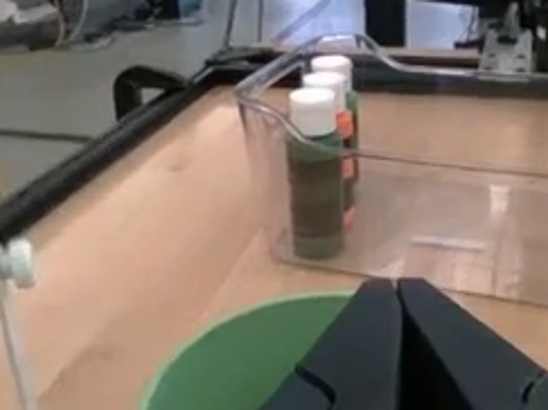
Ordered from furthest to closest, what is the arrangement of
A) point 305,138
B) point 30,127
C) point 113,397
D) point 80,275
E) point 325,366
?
point 30,127, point 80,275, point 305,138, point 113,397, point 325,366

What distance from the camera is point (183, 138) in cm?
66.4

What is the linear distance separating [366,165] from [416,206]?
0.04m

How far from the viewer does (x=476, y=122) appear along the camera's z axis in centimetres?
64.6

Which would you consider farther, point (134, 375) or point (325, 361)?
point (134, 375)

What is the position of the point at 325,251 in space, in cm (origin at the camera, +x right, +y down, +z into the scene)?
(3.2, 2.8, 44.1)

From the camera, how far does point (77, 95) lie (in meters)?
3.56

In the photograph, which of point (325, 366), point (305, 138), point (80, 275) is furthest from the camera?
point (80, 275)

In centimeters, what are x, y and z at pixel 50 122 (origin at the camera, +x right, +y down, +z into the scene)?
(-97.0, -36.2, 324.5)

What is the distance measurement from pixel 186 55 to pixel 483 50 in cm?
332.9

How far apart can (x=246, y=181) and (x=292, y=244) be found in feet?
0.44

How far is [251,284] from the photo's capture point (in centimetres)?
43.7

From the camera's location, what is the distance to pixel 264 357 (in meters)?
0.20

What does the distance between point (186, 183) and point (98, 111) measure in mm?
2876

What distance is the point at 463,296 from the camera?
0.41m

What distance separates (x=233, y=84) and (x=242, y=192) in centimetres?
27.5

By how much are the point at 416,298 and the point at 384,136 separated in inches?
21.65

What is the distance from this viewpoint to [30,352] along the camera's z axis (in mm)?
394

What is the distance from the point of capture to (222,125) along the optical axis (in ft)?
2.26

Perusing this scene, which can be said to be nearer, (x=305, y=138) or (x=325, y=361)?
(x=325, y=361)

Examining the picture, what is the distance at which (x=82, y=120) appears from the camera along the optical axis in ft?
10.66

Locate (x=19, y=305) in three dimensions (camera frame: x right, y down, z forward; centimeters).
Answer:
(-14.7, 5.8, 43.5)
